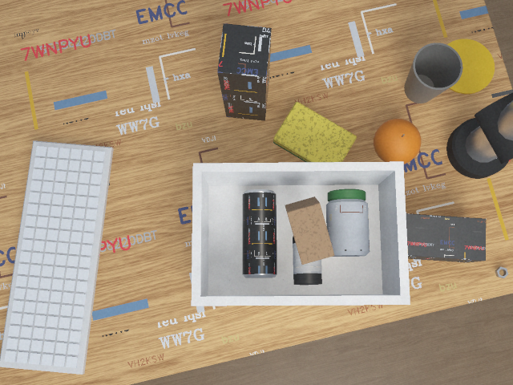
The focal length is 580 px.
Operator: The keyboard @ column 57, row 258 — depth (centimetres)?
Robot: Roughly 90.4 centimetres.
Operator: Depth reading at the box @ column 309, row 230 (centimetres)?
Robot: Roughly 77.8 centimetres.
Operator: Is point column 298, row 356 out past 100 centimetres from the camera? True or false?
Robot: True.
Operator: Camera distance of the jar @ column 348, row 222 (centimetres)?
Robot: Roughly 86.0 centimetres.
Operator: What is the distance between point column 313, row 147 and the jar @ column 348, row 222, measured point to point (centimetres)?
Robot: Roughly 14.0 centimetres.
